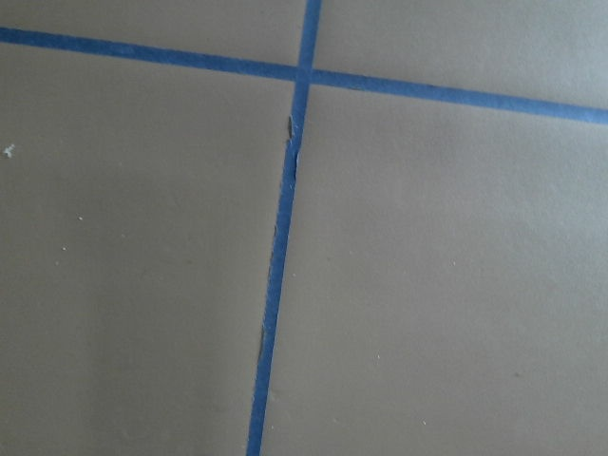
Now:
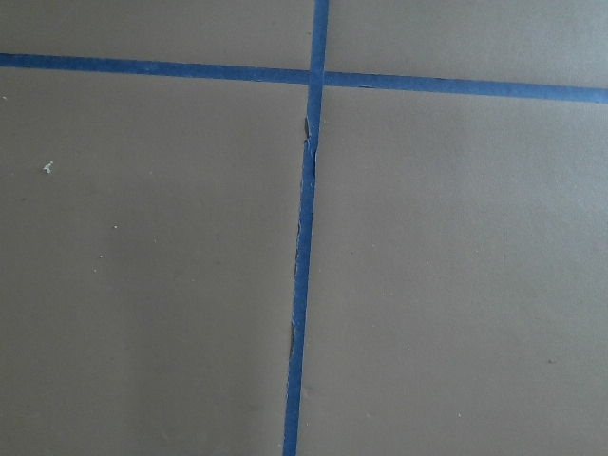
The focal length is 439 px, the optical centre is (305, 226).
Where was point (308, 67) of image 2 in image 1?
[295, 63]
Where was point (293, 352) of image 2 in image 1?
[263, 356]
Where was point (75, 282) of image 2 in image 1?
[37, 274]
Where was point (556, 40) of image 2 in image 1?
[552, 54]
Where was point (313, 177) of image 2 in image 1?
[293, 179]
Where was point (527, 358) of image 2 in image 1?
[495, 372]
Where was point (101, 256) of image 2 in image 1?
[65, 249]
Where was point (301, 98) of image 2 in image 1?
[286, 95]
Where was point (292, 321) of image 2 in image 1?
[263, 325]
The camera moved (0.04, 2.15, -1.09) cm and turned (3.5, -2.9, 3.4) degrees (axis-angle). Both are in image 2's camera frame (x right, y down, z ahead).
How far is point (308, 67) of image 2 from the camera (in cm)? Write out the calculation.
Same point in image 1: (295, 63)
Lens distortion: small
With the camera's turn undone = (295, 63) rotated by (-3.5, 2.9, -3.4) degrees = (309, 93)
Shift in y = 93 − 67 = 26 px
Pixels from centre = 93 − 226 = -133 px
Depth = (focal length × move down − pixels from centre × move ahead) ÷ shift = (439 × 2.15 − (-133) × (-1.09)) ÷ 26 = (943.85 − 144.97) ÷ 26 = 798.88 ÷ 26 = 30.7 cm
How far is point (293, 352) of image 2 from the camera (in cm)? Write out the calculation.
Same point in image 1: (263, 356)
Lens distortion: small
With the camera's turn undone = (263, 356) rotated by (-3.5, 2.9, -3.4) degrees = (293, 387)
Shift in y = 387 − 352 = 35 px
Pixels from centre = 387 − 226 = 161 px
Depth = (focal length × move down − pixels from centre × move ahead) ÷ shift = (439 × 2.15 − 161 × (-1.09)) ÷ 35 = (943.85 − (-175.49)) ÷ 35 = 1119.34 ÷ 35 = 32.0 cm
